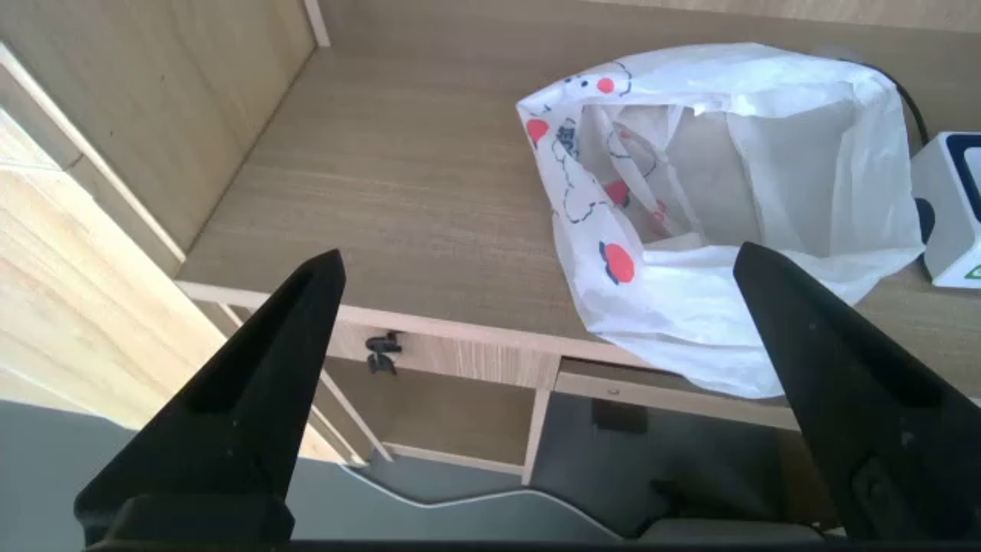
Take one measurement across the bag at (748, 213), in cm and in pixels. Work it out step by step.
Real span ≈ 27.3 cm
Edge pixels: (561, 265), (911, 168)
Apparent span = √((911 - 561)² + (265 - 168)²) = 363 px
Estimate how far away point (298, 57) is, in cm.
55.2
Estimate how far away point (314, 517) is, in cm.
98.2
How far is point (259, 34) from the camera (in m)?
0.48
